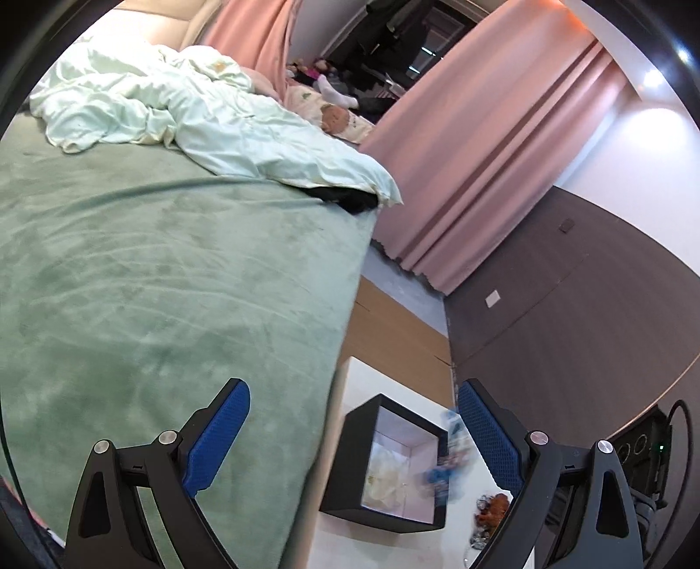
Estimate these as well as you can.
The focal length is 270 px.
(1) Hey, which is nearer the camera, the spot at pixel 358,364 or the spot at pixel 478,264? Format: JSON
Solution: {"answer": "spot at pixel 358,364"}
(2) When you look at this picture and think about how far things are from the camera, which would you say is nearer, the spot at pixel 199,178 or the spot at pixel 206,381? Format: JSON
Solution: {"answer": "spot at pixel 206,381"}
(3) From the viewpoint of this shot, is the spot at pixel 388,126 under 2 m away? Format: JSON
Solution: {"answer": true}
